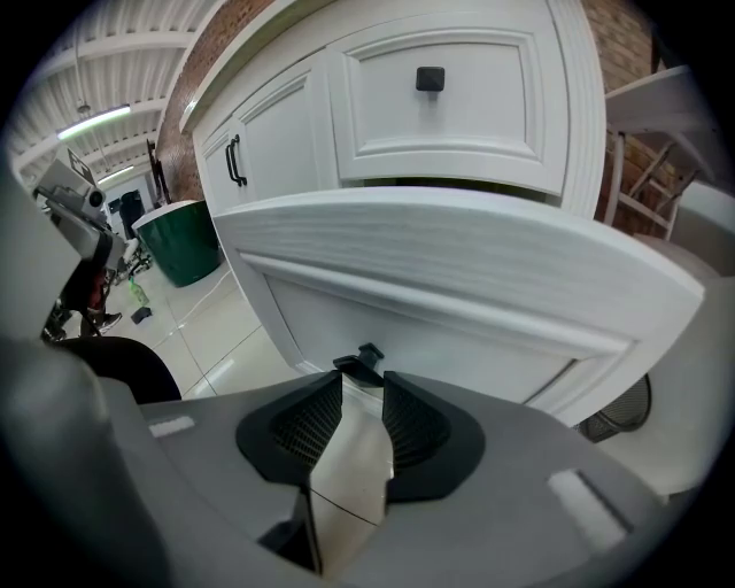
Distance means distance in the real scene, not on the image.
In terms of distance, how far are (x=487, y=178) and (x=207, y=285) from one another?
142.9cm

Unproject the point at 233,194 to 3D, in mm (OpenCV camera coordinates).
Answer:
(-380, -273, 390)

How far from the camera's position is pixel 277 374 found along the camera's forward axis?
44.0cm

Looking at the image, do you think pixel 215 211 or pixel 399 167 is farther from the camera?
pixel 215 211

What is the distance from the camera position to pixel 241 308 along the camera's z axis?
695mm

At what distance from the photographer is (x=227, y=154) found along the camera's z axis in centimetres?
29.6

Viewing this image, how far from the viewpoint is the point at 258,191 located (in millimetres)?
335

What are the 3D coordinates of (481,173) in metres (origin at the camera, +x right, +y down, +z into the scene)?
(0.133, -0.134, 0.156)

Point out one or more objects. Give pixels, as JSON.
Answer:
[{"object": "small black knob", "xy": [364, 357]}]

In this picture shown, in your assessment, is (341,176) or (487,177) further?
(341,176)

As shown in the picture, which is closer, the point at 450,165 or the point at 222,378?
the point at 450,165

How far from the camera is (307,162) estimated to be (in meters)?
0.247

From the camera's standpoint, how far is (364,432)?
1.047ft

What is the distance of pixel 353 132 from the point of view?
192mm

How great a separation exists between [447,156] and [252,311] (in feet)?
2.667

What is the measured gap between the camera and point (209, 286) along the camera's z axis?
906 mm

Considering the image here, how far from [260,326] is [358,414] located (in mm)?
478

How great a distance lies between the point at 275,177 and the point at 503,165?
38.5cm
